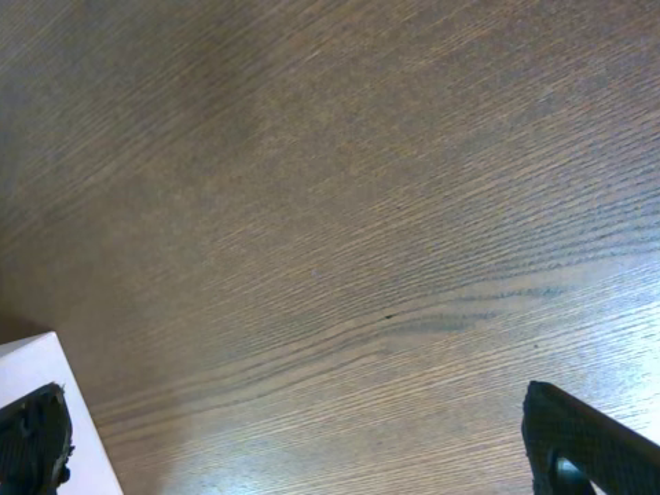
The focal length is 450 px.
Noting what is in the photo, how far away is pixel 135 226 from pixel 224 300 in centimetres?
7.8

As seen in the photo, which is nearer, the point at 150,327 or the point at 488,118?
the point at 488,118

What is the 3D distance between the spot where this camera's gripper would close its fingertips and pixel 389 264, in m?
0.168

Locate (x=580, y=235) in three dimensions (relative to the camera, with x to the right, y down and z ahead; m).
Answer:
(0.123, -0.006, 0.232)

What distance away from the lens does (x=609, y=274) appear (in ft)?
0.765

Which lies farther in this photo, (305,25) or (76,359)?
(76,359)

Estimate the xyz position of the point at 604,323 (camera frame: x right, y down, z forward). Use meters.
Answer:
(0.138, 0.039, 0.239)

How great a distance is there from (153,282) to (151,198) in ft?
0.187

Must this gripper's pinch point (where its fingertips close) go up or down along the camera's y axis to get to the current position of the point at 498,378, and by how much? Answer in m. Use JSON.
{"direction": "down", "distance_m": 0.038}

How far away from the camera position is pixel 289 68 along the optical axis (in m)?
0.242

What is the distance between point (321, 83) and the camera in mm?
241

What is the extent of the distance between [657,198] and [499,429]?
0.473 ft

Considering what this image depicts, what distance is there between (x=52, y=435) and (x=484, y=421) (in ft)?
0.781

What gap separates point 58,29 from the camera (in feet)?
0.872

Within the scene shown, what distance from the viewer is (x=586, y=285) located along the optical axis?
237 mm

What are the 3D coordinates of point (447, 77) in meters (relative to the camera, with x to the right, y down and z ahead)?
(0.058, -0.085, 0.228)

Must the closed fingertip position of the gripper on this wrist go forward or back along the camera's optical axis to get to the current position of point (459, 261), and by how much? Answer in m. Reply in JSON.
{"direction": "forward", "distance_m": 0.152}

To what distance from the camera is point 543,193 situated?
0.231 meters

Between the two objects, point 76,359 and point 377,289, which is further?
point 76,359

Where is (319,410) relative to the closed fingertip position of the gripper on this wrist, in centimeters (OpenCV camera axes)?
(0.3, 6.9, 19.1)

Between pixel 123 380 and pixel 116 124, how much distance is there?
0.600 ft

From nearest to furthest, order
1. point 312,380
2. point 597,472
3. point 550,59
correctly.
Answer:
point 597,472 < point 550,59 < point 312,380

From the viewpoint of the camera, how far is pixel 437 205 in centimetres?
24.2

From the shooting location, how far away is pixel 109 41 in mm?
260

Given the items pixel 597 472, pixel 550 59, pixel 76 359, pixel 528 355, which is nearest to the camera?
pixel 597 472

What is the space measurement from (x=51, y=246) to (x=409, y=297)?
9.88 inches

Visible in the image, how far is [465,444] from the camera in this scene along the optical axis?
0.885 feet
